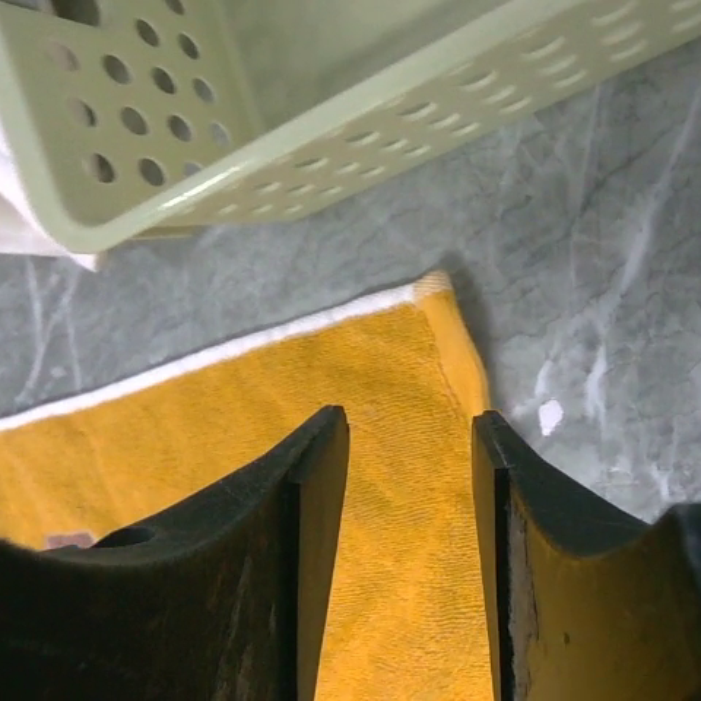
From the wrist camera view, is the cloth at column 66, row 470 on the gripper's left side?
=> yes
my fingertips and the small white scrap at column 551, row 409: how far apart? Answer in millimetres. Answer in a sentence.
=> The small white scrap at column 551, row 409 sits 61 millimeters from the gripper's fingertips.
Is the gripper going to be short of the cloth at column 66, row 470 even after moving 23 millimeters in the direction it points?
=> yes
